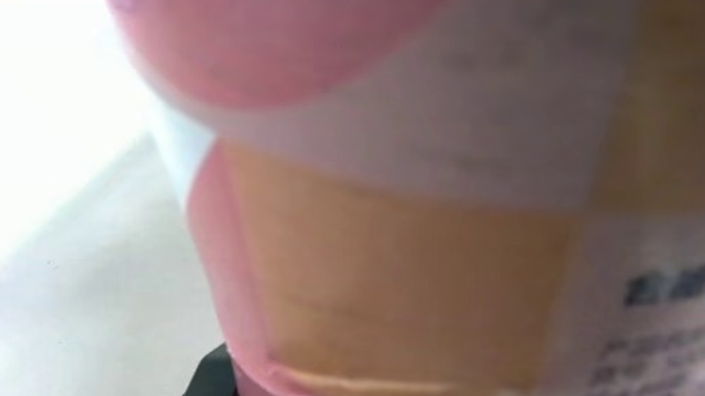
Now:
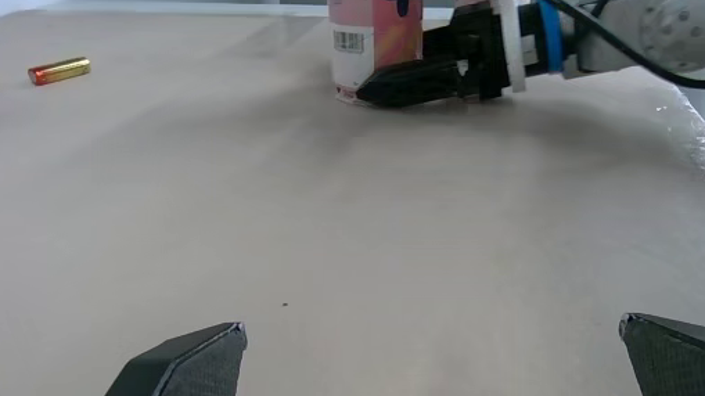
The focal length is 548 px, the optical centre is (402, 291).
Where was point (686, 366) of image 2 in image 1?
on the gripper
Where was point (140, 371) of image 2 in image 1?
on the gripper
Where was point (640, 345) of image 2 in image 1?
on the gripper
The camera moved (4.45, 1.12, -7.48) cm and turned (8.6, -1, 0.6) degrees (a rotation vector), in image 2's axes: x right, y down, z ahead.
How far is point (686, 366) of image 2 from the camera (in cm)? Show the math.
Same point in image 1: it moves with the camera, so can't triangulate
Estimated depth ~ 8.2 cm
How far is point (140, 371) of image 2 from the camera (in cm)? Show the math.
Same point in image 1: it moves with the camera, so can't triangulate
Estimated depth ~ 7.4 cm
